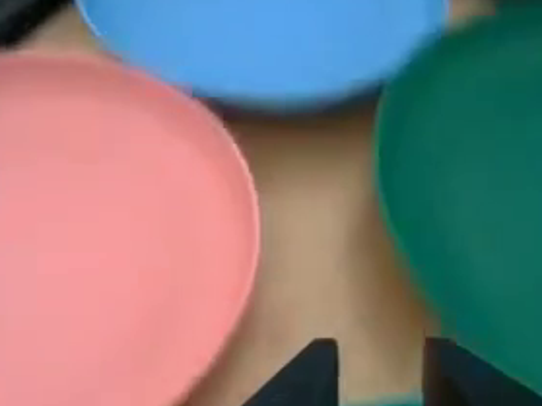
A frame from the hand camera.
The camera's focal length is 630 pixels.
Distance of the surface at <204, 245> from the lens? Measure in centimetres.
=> About 27 centimetres from the camera.
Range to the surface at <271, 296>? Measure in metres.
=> Close to 0.26 metres.
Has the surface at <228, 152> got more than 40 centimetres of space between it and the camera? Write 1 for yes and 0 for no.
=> 0
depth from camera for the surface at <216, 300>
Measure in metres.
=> I'd estimate 0.25 metres.
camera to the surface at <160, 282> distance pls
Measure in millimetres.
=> That's 264 millimetres.
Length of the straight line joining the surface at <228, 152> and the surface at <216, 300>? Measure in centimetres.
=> roughly 6 centimetres
